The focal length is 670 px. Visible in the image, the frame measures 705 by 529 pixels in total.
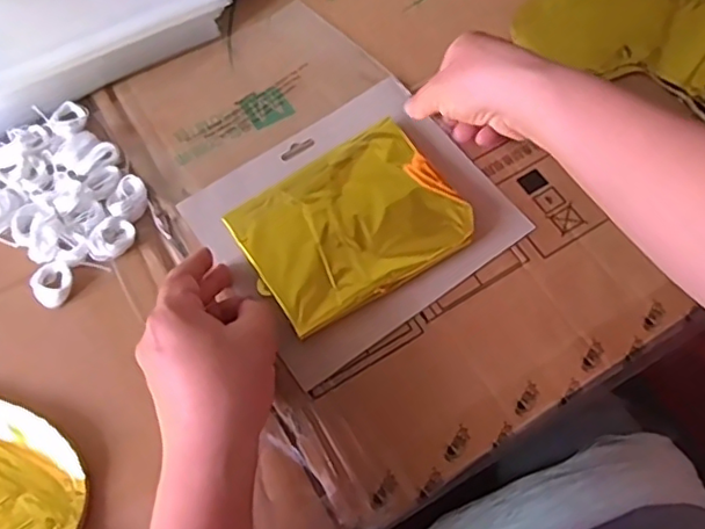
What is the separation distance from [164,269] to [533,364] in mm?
252

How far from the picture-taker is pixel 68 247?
452 millimetres

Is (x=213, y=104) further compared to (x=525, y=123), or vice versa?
(x=213, y=104)

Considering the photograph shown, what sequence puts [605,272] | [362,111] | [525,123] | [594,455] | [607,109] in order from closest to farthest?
[607,109]
[525,123]
[605,272]
[362,111]
[594,455]

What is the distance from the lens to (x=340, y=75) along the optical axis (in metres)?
0.52

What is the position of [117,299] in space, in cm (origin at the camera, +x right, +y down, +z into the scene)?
(-15.5, 2.2, 44.3)

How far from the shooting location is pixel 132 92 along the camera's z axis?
528mm

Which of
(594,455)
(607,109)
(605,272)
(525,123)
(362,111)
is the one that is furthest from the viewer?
(594,455)

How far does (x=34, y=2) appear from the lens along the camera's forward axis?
0.53 metres

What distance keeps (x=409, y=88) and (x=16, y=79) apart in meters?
0.30

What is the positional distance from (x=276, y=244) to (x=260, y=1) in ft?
0.80

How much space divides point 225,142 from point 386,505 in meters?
0.28

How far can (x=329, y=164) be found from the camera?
475 millimetres

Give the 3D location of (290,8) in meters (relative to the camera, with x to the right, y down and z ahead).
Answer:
(-0.054, -0.222, 0.564)

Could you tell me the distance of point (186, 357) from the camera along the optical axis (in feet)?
1.12

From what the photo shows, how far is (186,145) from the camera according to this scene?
49.9 cm

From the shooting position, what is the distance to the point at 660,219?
33.3cm

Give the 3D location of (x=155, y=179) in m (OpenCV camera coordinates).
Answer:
(-0.144, -0.063, 0.485)

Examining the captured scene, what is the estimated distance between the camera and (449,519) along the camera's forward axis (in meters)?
0.62

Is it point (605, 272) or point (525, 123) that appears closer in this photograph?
point (525, 123)

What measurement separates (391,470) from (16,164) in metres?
0.35

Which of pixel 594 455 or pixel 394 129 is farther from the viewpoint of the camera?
pixel 594 455

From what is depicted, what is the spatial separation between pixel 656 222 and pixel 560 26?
27.4 cm
